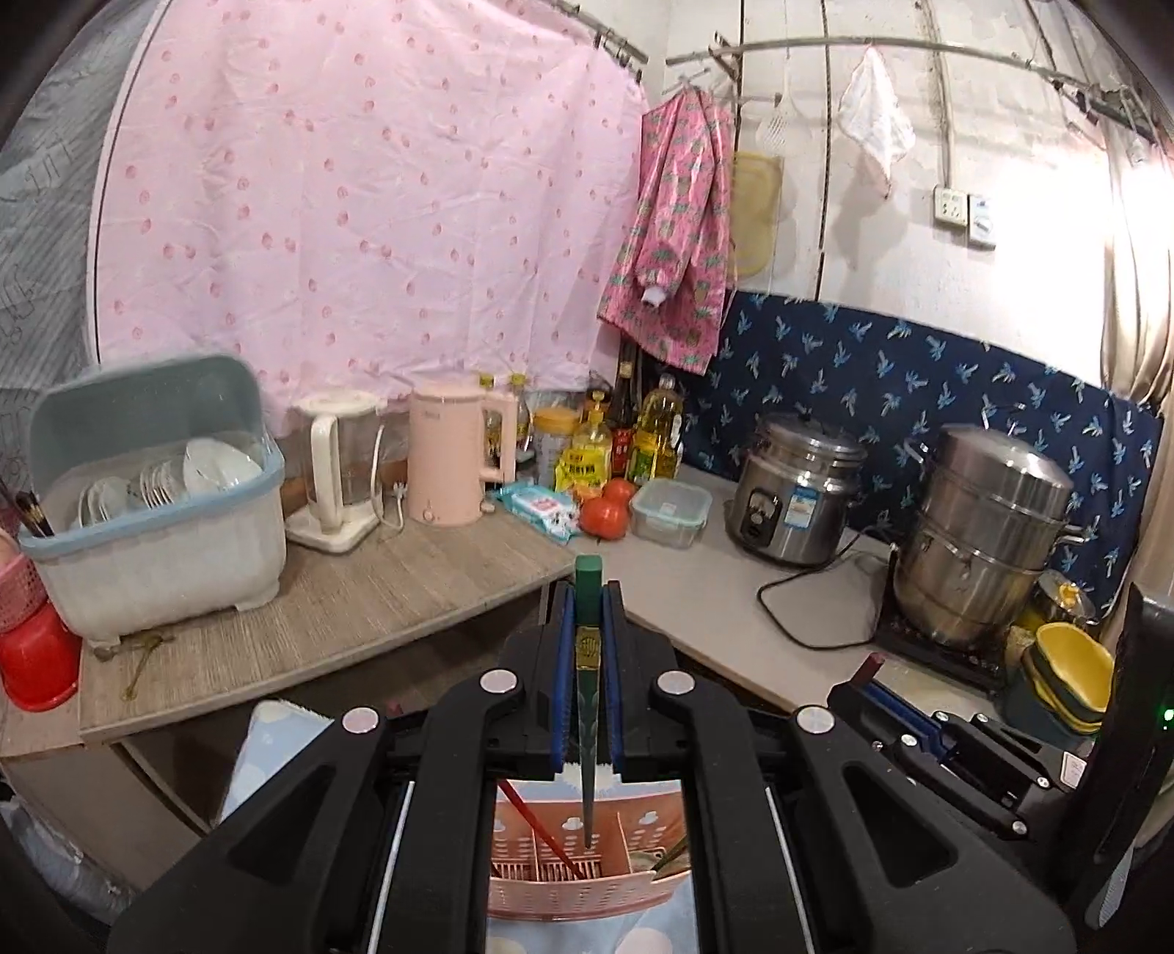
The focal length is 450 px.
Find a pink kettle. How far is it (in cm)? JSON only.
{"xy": [450, 472], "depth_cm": 73.6}
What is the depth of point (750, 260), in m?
1.068
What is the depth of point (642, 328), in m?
1.061
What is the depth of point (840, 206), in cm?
87.2
